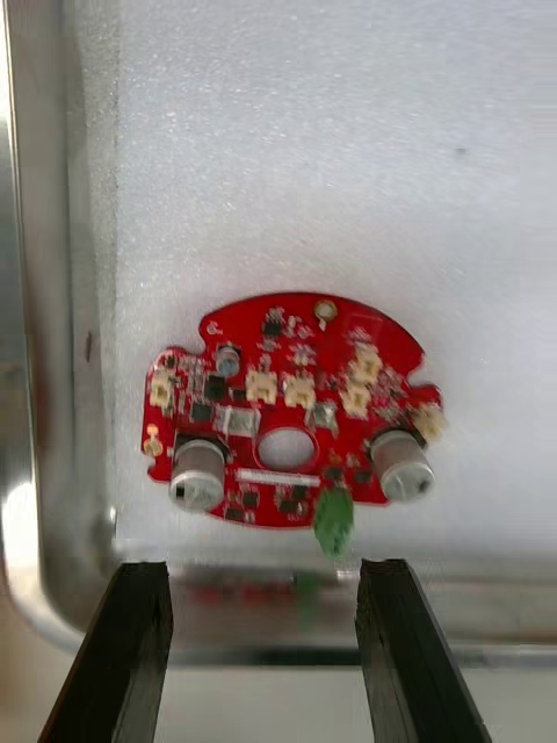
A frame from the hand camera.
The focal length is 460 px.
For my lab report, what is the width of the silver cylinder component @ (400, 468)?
1.5 cm.
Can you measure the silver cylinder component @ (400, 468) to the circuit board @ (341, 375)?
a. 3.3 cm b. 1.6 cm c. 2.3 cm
a
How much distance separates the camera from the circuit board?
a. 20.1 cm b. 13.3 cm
b
